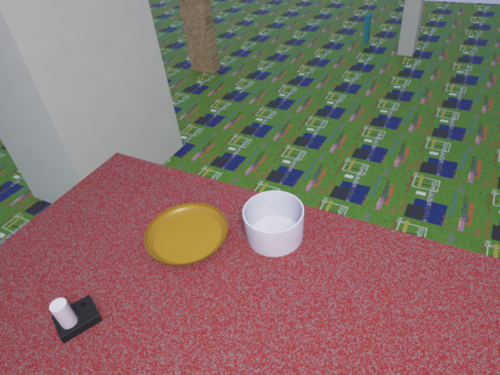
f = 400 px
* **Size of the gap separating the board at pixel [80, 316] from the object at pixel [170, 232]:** 12.0 cm
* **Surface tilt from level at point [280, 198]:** 88 deg
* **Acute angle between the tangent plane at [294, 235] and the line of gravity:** 3 deg
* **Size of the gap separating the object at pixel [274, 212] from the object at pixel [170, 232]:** 3.5 cm
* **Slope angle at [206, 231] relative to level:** 0 deg
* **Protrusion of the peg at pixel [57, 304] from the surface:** 4.8 cm
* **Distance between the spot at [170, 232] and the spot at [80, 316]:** 22.2 cm
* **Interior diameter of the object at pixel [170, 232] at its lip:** 15.9 cm
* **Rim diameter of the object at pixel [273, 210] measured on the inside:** 10.6 cm
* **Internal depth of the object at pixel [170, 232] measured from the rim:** 1.6 cm
